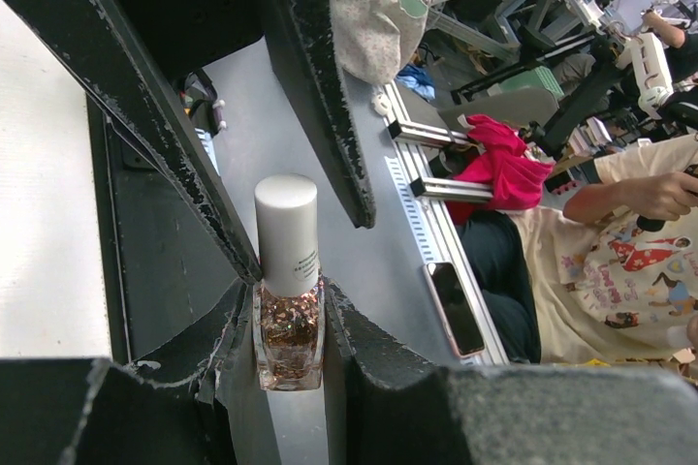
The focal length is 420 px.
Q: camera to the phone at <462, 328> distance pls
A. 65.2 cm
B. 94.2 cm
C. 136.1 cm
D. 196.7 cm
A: A. 65.2 cm
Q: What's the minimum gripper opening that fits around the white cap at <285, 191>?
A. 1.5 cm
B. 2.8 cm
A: A. 1.5 cm
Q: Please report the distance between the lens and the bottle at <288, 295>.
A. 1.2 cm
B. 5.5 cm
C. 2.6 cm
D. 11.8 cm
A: D. 11.8 cm
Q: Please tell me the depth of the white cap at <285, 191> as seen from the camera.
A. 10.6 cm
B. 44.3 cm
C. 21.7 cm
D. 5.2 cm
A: A. 10.6 cm
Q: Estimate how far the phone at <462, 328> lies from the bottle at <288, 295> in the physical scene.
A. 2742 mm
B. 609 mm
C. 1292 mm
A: B. 609 mm
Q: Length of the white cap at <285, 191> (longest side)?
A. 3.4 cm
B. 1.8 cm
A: A. 3.4 cm
